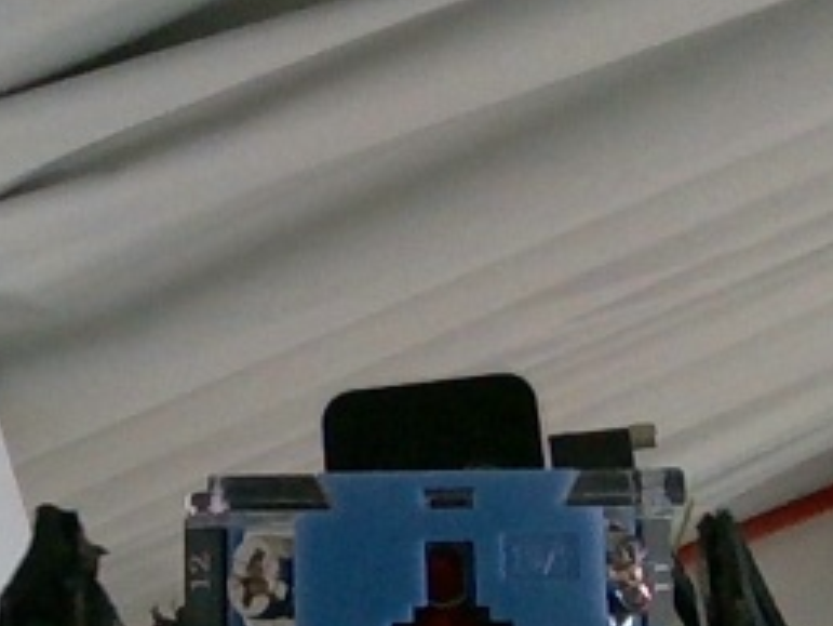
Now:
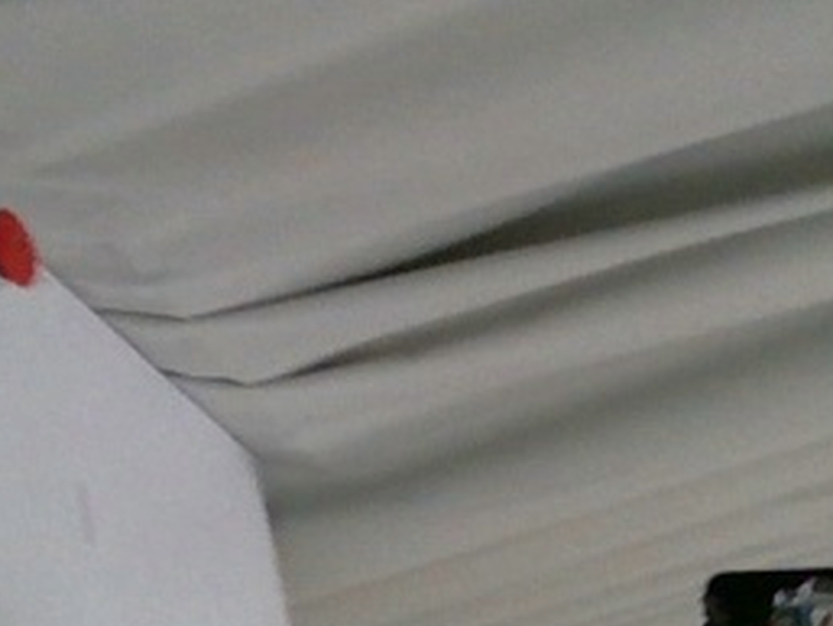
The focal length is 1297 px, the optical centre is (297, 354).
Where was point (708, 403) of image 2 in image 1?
[448, 204]
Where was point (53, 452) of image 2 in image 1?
out of view
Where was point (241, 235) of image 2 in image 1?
out of view
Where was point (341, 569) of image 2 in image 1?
[74, 417]
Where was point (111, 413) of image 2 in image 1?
out of view
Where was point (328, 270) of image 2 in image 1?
out of view
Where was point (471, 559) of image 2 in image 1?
[215, 393]
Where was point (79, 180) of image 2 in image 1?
out of view
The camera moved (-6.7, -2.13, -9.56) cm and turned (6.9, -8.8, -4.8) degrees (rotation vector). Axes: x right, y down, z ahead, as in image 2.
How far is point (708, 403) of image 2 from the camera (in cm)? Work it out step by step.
In image 1: (448, 204)
Lens distortion: small
Without the rotation = (448, 204) rotated by (-6.9, 8.8, 4.8) degrees = (660, 381)
Parallax in x = 660 - 708 = -48 px
Pixels from centre = 660 - 297 = 363 px
Depth = (focal length * move right - pixels from centre * move ahead) / parallax = (1297 * (-6.7) - 363 * (-9.56)) / (-48) = (-8689.9 - (-3470.28)) / (-48) = -5219.62 / (-48) = 108.7 cm
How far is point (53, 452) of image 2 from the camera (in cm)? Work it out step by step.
In image 1: out of view, so can't triangulate
Estimated depth ~ 72.5 cm
